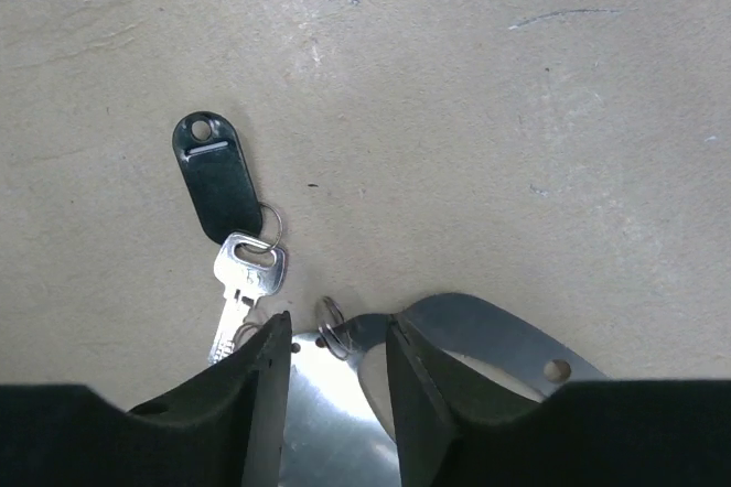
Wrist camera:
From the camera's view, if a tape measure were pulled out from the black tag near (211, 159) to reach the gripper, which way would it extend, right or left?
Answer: right
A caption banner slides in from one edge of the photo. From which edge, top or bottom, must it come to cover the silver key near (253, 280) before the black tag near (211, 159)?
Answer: bottom
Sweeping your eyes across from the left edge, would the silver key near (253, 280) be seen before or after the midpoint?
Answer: before
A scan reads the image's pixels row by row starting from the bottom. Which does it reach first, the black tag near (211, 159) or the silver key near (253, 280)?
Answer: the silver key
